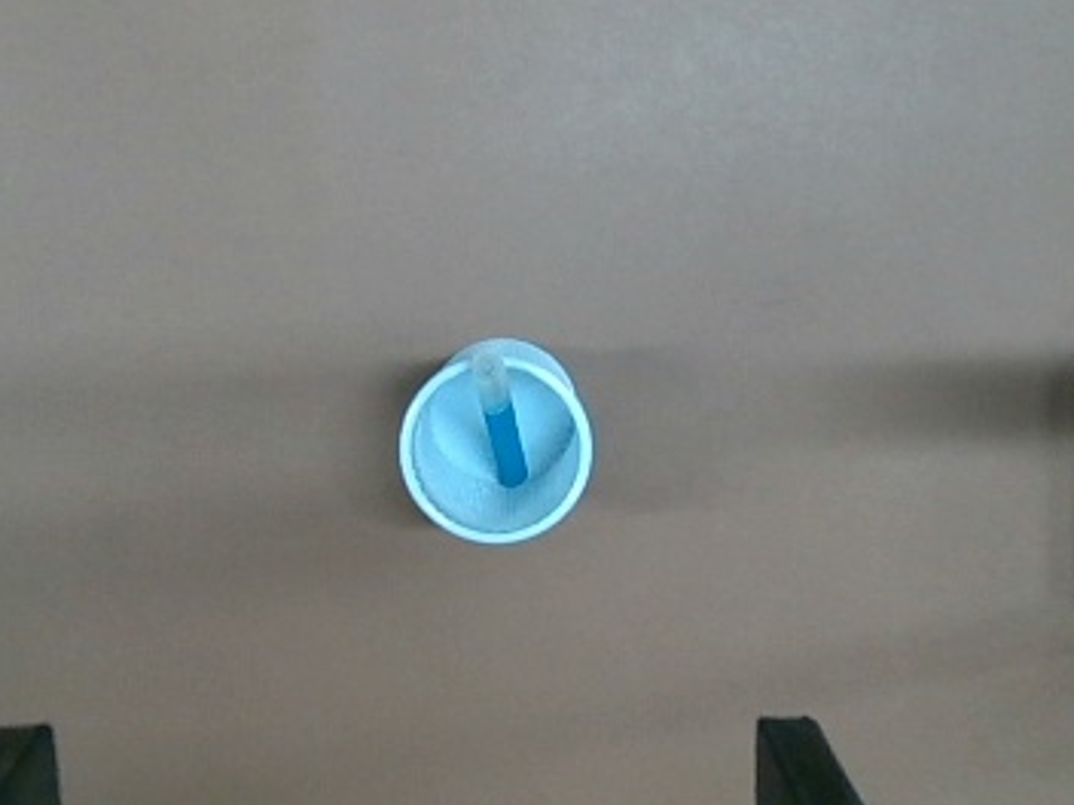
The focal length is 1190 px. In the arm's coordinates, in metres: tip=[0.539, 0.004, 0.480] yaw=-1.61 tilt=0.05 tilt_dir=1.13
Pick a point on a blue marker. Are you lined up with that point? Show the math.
Blue marker: pixel (489, 373)
Going straight down, the gripper lands at: (496, 356)
Offset right in the picture ≈ -0.003 m
Offset up in the picture ≈ -0.008 m
Picture right, in the arm's axes = (cos(yaw), sin(yaw)) = (cos(-1.61), sin(-1.61)) = (-0.039, -0.999)
Picture up, in the arm's axes = (-sin(yaw), cos(yaw)) = (0.999, -0.039)
Move = offset right · picture right + offset up · picture up = -0.003 · (-0.039, -0.999) + (-0.008) · (0.999, -0.039) = (-0.008, 0.003) m
Target = tip + move = (0.539, 0.004) + (-0.008, 0.003) = (0.531, 0.007) m
Length of the move = √((-0.008)² + 0.003²) = 0.009 m
Lined up (within 0.02 m)? 0.009 < 0.02, so yes
